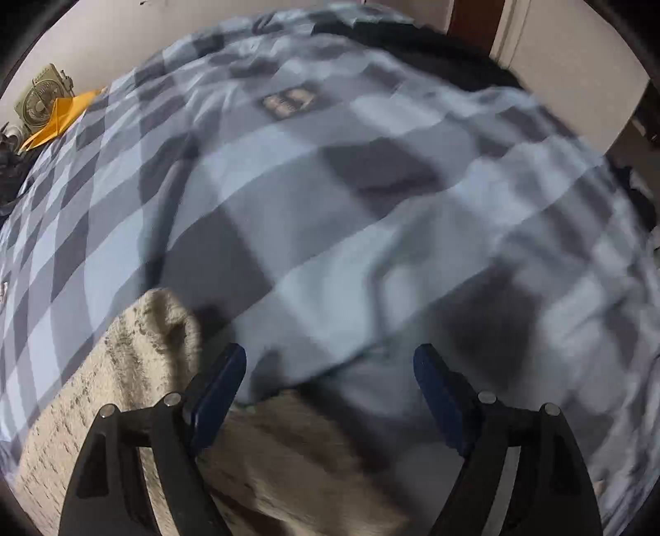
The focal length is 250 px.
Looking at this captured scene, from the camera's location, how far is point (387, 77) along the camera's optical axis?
265 mm

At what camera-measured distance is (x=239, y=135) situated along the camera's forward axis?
0.209m

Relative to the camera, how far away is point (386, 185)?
0.180 m

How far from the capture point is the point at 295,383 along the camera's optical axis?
5.01 inches

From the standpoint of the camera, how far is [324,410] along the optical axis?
123 mm

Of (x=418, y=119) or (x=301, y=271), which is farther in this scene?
(x=418, y=119)

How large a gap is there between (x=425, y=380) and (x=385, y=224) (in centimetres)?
10.8

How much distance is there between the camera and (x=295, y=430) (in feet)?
0.370

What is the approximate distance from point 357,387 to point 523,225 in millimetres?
190

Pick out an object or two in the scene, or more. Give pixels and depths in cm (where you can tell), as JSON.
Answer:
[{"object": "small fan", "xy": [43, 98]}, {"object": "checked bedspread", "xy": [330, 205], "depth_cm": 17.2}, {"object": "yellow cloth", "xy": [62, 117]}]

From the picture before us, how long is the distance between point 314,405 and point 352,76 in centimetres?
38.0

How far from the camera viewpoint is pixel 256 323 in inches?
5.57

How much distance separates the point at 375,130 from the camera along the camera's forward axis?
0.211m

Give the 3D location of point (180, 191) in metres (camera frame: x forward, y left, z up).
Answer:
(0.181, 0.132, 0.078)

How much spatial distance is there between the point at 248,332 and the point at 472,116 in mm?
333

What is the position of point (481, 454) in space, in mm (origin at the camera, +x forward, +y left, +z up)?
(47, -40, -46)

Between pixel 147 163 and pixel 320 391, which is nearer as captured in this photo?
pixel 320 391

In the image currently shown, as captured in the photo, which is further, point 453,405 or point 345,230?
point 345,230
